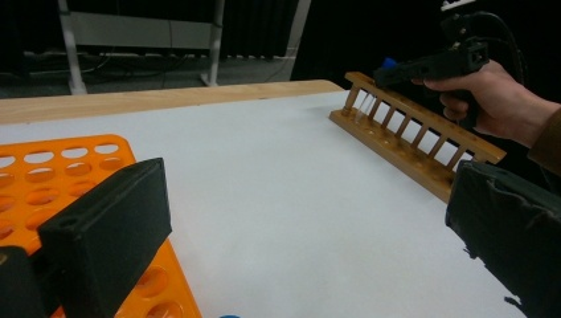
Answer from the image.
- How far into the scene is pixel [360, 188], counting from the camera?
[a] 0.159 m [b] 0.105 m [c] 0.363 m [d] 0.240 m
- [c]
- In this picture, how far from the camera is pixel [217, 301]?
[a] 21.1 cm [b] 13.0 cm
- [a]
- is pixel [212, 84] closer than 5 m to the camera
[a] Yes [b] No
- [a]
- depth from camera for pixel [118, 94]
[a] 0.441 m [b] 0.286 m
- [a]
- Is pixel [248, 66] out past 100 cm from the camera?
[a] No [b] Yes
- [b]
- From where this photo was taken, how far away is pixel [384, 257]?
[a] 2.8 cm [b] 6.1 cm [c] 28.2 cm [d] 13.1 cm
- [c]
